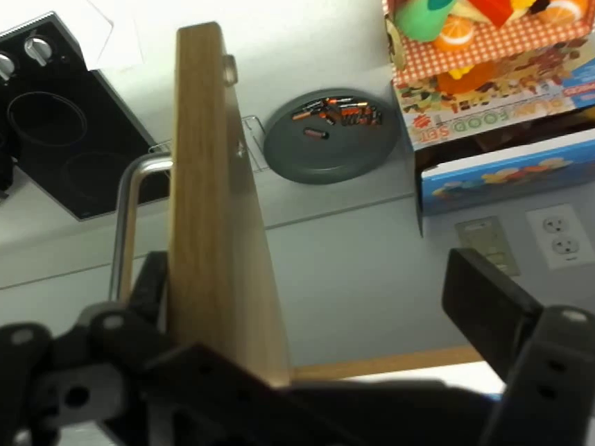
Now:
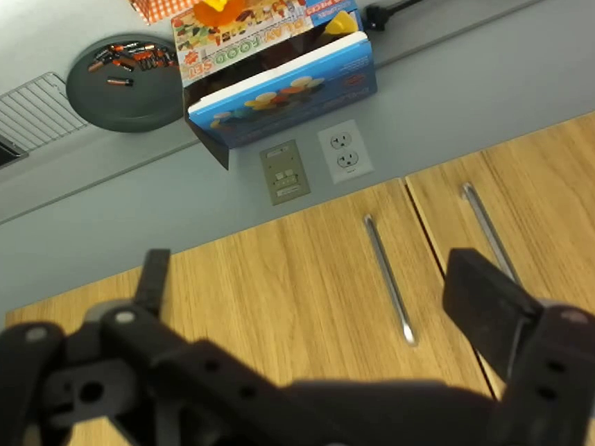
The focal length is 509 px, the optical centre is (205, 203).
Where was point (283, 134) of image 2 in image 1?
[484, 208]
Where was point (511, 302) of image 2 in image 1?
on the gripper
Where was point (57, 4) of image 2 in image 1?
[291, 53]
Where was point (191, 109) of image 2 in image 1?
[425, 174]
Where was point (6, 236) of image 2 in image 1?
hidden
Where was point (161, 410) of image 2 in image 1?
on the gripper
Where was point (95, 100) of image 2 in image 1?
[285, 147]
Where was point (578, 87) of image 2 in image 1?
out of view
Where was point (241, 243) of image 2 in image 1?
hidden
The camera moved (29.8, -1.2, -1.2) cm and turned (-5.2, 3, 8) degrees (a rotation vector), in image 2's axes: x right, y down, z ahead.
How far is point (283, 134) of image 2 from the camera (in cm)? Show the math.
Match in image 1: (484, 208)
Lens distortion: small
Corrected for the turn = (484, 208) rotated by (5.2, -3, -8) degrees = (447, 126)
Parallax in x = 447 - 283 = 164 px
Pixels from centre = 447 - 205 = 242 px
Depth = (focal length * move right - pixels from centre * move ahead) / parallax = (509 * 29.8 - 242 * (-1.2)) / 164 = (15168.2 - (-290.4)) / 164 = 15458.6 / 164 = 94.3 cm
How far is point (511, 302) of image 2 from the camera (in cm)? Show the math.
Match in image 1: it moves with the camera, so can't triangulate
Depth: about 12.6 cm
